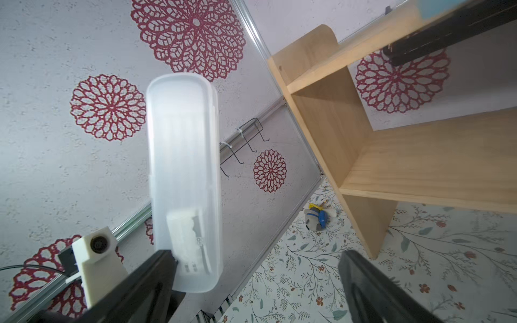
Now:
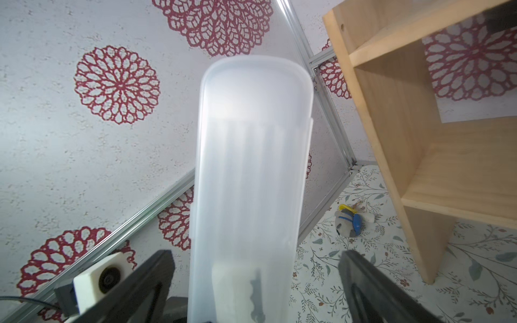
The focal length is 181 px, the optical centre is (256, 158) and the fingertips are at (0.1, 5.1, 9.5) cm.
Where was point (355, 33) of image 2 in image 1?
[290, 71]
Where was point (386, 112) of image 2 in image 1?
[321, 125]
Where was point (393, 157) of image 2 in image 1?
[329, 157]
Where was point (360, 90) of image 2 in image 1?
[298, 110]
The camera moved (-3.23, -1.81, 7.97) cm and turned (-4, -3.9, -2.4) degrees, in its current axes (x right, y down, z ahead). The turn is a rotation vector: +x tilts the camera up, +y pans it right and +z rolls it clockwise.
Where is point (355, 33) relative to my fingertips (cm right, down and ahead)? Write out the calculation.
In image 1: (290, 71)
Lens distortion: small
Corrected for the turn = (290, 71) rotated by (4, 3.9, 2.4) degrees = (309, 55)
Disparity in x = 309 − 355 = -46 px
Pixels from centre = 309 − 256 = 53 px
Depth = (focal length × move right − pixels from centre × move ahead) ÷ disparity = (181 × (-3.23) − 53 × 7.97) ÷ (-46) = (-584.63 − 422.41) ÷ (-46) = -1007.04 ÷ (-46) = 21.9 cm
Right of the camera ≈ 12.0 cm
Down from the camera ≈ -14.0 cm
Offset = (right, down, depth) − fingertips = (12.0, -14.0, 21.9) − (0.1, 5.1, 9.5) = (11.9, -19.1, 12.4) cm
Between the fingers? no
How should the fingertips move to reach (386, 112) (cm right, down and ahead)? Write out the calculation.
In image 1: (321, 125)
Lens distortion: small
Corrected for the turn = (321, 125) rotated by (4, 3.9, 2.4) degrees = (338, 114)
Disparity in x = 338 − 386 = -48 px
Pixels from centre = 338 − 256 = 82 px
Depth = (focal length × move right − pixels from centre × move ahead) ÷ disparity = (181 × (-3.23) − 82 × 7.97) ÷ (-48) = (-584.63 − 653.54) ÷ (-48) = -1238.17 ÷ (-48) = 25.8 cm
Right of the camera ≈ 18.6 cm
Down from the camera ≈ -6.0 cm
Offset = (right, down, depth) − fingertips = (18.6, -6.0, 25.8) − (0.1, 5.1, 9.5) = (18.5, -11.1, 16.3) cm
Between the fingers? no
